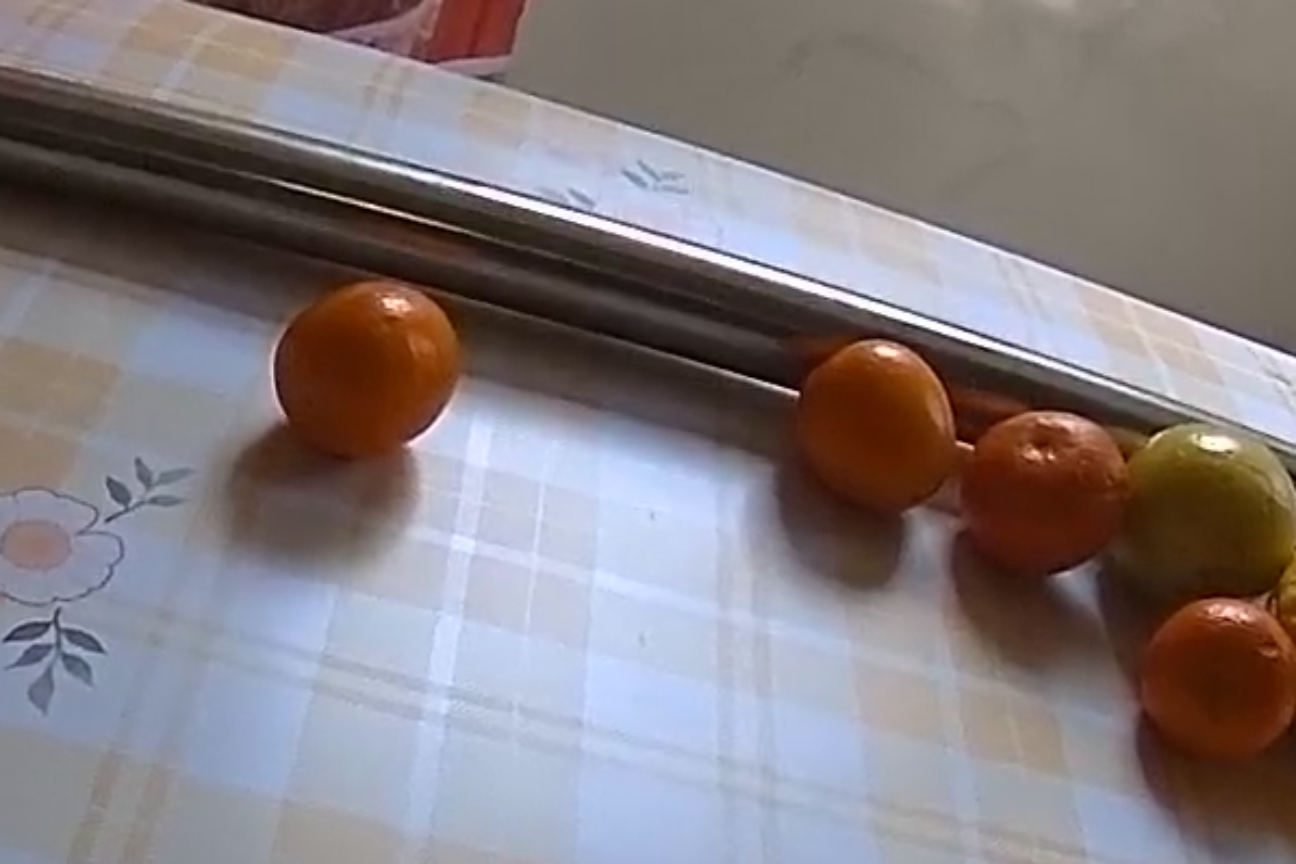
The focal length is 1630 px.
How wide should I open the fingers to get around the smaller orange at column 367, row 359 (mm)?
38 mm

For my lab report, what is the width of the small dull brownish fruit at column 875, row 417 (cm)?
4.0 cm

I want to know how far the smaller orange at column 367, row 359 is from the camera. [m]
0.318 m

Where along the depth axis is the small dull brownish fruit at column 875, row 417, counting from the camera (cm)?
35.8 cm

